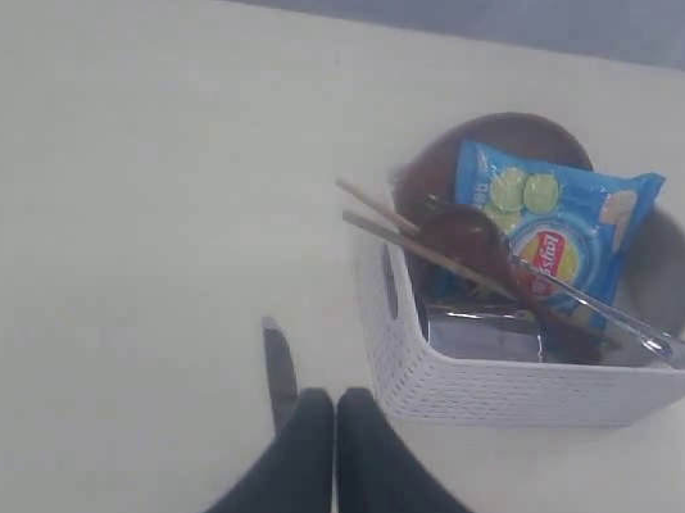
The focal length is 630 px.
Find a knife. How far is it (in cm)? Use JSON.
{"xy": [281, 373], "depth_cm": 39.6}
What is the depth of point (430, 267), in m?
0.369
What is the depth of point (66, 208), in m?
0.421
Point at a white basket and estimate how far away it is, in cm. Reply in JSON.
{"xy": [421, 384], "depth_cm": 34.7}
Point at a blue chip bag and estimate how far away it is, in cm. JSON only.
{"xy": [568, 219], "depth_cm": 39.5}
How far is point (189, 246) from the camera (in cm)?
43.3
